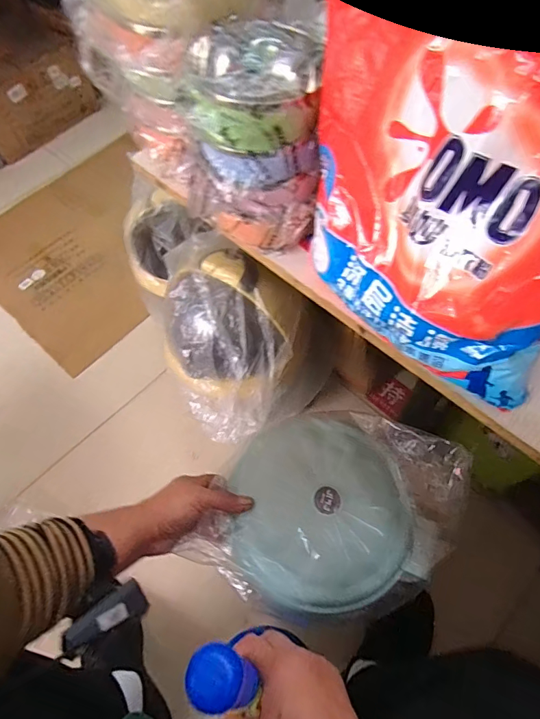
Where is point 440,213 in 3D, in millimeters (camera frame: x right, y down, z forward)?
(119, -102, 298)

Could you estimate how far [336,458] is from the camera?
0.514m

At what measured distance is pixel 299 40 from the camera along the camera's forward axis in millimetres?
377

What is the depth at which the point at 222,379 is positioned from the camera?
0.603 m

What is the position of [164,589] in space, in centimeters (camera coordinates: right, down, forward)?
(-19.6, 42.7, 79.3)

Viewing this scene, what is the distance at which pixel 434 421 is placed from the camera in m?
0.851

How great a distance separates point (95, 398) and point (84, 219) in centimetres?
53.8

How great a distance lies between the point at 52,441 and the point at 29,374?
0.170 metres

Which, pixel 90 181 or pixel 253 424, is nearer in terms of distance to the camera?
pixel 253 424

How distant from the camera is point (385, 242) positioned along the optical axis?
0.345m

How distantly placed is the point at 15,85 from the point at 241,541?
1.458m

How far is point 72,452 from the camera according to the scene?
2.898ft

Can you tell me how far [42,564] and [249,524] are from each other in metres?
0.207

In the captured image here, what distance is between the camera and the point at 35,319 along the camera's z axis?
1.051 metres

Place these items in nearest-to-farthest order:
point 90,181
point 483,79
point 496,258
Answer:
1. point 483,79
2. point 496,258
3. point 90,181

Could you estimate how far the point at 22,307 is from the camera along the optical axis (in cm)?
106.7

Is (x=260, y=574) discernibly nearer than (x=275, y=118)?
No

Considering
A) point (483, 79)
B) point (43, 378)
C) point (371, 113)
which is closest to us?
point (483, 79)

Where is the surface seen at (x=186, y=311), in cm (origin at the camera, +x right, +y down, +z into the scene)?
(-11.6, -6.7, 59.1)

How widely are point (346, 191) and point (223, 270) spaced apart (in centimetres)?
25.9

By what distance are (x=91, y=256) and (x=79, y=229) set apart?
96 millimetres

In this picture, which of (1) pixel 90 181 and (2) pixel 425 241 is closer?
(2) pixel 425 241

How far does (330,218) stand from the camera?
0.370 meters
